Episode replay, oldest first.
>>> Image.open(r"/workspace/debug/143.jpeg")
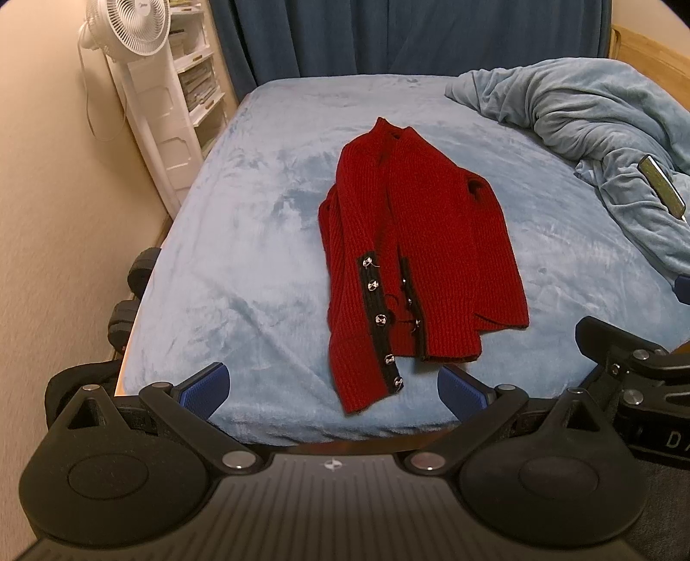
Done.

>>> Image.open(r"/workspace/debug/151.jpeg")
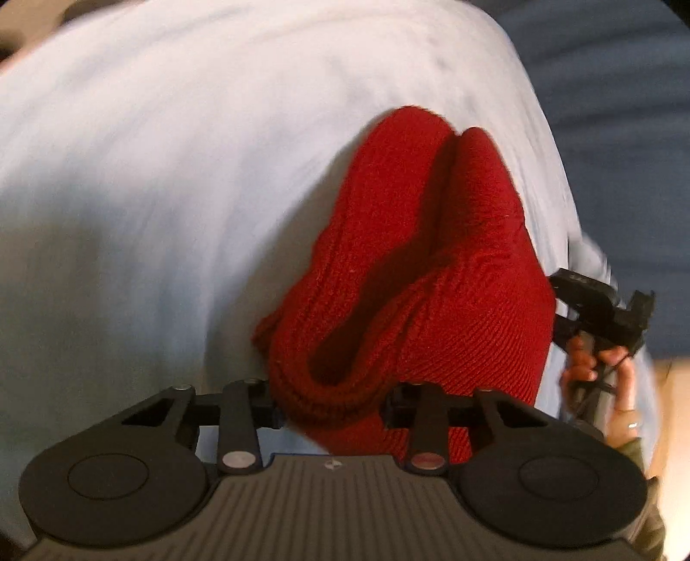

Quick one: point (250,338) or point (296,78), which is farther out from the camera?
Point (296,78).

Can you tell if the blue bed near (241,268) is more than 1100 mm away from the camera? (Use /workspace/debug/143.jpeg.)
No.

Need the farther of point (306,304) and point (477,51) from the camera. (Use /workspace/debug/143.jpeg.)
Point (477,51).

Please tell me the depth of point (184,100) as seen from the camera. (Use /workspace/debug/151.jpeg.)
About 140 mm.

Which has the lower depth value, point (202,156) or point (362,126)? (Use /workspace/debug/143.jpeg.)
Point (362,126).

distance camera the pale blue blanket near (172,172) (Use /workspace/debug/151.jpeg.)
About 137 mm.

